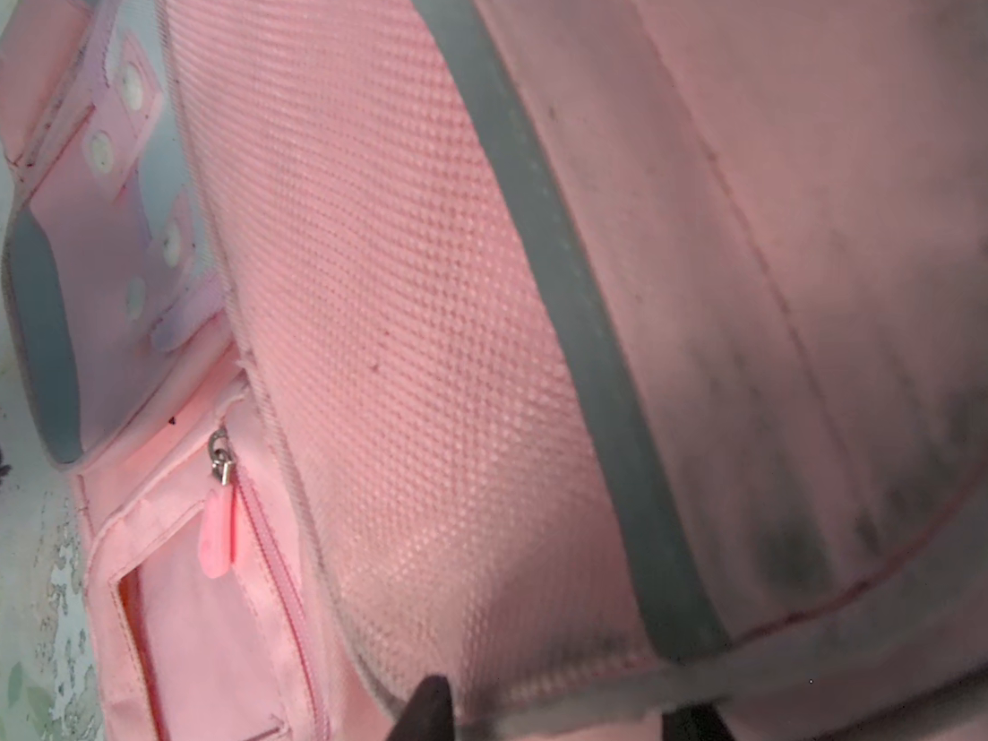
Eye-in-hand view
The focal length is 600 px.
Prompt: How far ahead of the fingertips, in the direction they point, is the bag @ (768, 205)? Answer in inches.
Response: 0.5 in from the fingertips.

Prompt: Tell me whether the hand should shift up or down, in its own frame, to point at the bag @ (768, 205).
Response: It's up.

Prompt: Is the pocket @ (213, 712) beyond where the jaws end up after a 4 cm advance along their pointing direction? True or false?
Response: true

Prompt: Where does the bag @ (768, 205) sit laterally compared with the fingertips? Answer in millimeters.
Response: For the bag @ (768, 205): 28 mm right.

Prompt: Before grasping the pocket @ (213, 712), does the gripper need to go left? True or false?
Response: true

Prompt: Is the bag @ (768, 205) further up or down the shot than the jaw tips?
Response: The bag @ (768, 205) is further up in the shot.

